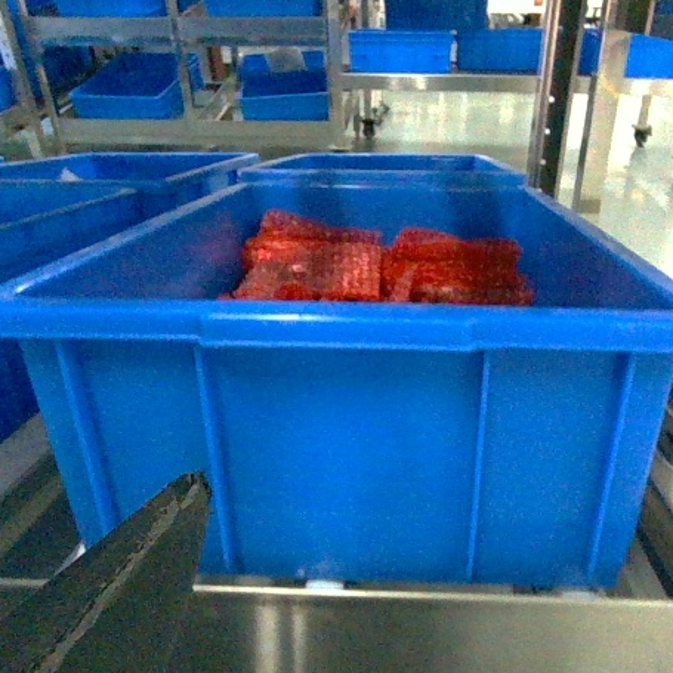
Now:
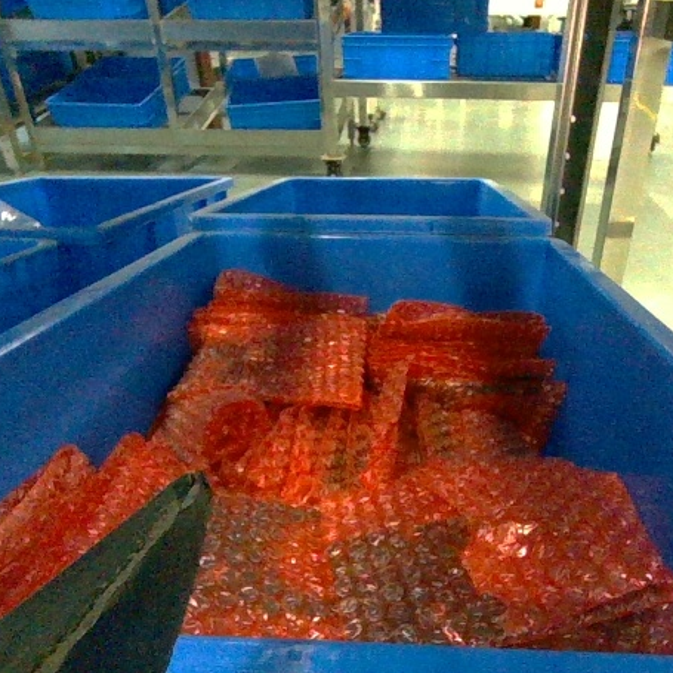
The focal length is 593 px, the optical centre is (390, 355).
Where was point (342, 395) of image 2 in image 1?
[364, 289]
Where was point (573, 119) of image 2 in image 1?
[550, 99]
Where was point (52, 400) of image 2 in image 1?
[169, 272]
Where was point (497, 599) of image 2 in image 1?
hidden
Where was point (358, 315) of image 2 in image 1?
[374, 244]
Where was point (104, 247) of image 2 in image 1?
[169, 196]
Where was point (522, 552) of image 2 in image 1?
hidden
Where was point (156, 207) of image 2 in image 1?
[203, 170]
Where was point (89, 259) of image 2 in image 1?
[157, 205]
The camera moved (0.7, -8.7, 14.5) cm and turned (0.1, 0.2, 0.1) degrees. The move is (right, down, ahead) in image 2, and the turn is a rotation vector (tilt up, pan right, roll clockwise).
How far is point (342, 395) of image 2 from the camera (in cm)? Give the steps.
In image 1: (364, 289)
Lens distortion: small
With the camera's turn undone = (364, 289) rotated by (-0.1, -0.2, -0.1) degrees = (362, 290)
Shift in y = 290 − 395 = -105 px
Pixels from centre = 290 − 355 = -65 px
Depth = (focal length × move down − pixels from centre × move ahead) ÷ shift = (593 × (-8.7) − (-65) × 14.5) ÷ (-105) = (-5159.1 − (-942.5)) ÷ (-105) = -4216.6 ÷ (-105) = 40.2 cm
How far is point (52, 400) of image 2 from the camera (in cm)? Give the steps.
In image 1: (169, 272)
Lens distortion: small
With the camera's turn undone = (169, 272) rotated by (-0.1, -0.2, -0.1) degrees = (167, 273)
Shift in y = 273 − 400 = -127 px
Pixels from centre = 273 − 355 = -82 px
Depth = (focal length × move down − pixels from centre × move ahead) ÷ shift = (593 × (-8.7) − (-82) × 14.5) ÷ (-127) = (-5159.1 − (-1189)) ÷ (-127) = -3970.1 ÷ (-127) = 31.3 cm
